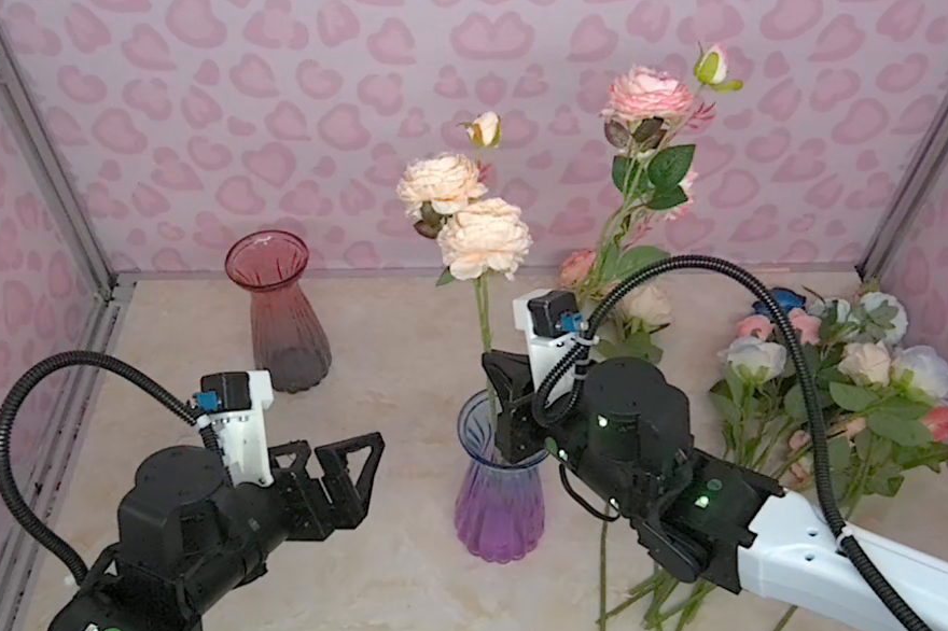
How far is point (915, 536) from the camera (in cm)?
97.2
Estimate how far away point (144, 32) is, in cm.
97.2
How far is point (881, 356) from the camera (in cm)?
101.5
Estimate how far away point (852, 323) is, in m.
1.107
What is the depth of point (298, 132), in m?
1.082
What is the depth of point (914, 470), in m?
0.952
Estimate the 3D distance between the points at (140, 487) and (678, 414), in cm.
35.8
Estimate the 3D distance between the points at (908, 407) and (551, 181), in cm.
54.4
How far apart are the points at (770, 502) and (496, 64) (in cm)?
66.2
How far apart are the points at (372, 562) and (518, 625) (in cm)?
18.3
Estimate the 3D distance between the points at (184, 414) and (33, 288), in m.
0.623
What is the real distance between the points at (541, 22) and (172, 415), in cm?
65.7
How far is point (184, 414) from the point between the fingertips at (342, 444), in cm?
15.6
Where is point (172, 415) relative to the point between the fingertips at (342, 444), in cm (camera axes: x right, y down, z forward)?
-11.1, -3.7, -11.7
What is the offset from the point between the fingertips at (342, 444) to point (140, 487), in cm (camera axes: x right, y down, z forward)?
-10.3, 0.2, -20.0
